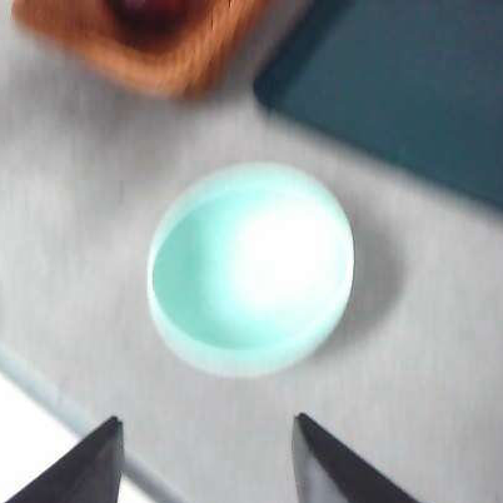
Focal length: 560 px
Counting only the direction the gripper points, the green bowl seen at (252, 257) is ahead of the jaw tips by 259 millimetres.
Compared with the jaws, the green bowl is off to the right.
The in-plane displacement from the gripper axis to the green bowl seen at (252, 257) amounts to 31 millimetres right and 39 millimetres down.
